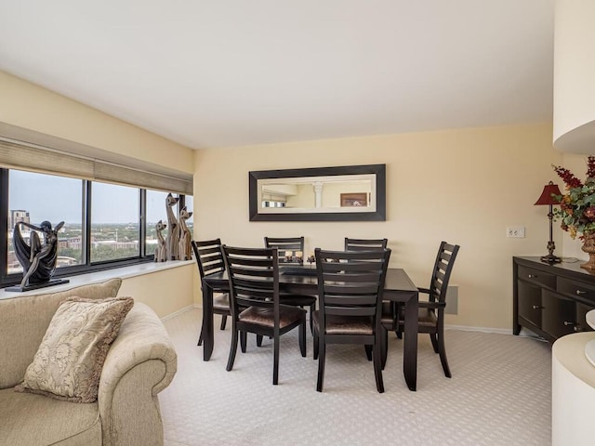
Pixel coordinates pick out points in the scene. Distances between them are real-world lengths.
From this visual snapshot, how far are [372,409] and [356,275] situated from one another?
870 mm

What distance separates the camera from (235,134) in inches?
141

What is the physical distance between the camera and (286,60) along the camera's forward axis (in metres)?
1.97

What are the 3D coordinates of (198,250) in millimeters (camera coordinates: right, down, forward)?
(-939, 260, 2828)

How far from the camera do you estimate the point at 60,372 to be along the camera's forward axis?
4.31 feet

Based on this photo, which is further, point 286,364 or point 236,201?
point 236,201

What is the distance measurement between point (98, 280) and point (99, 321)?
5.53 feet

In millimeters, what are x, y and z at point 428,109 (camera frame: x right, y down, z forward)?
(1227, -1070, 2801)

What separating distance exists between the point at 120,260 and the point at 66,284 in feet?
3.68

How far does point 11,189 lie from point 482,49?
12.5 feet

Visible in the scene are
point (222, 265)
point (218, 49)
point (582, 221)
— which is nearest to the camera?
point (218, 49)

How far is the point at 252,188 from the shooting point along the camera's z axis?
160 inches

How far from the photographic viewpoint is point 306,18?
1560 millimetres

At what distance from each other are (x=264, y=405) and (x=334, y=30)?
2.36 m

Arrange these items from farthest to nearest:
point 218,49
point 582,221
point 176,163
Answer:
point 176,163 > point 582,221 > point 218,49

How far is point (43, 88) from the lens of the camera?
235cm

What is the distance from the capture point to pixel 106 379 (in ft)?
4.14

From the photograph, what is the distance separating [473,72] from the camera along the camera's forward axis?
212cm

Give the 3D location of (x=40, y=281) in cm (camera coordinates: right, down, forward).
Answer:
(-219, 49, 254)

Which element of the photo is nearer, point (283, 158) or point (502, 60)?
point (502, 60)

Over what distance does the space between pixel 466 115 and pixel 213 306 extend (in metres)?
3.07

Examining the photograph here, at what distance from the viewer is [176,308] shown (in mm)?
3920

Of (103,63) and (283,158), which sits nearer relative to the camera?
(103,63)
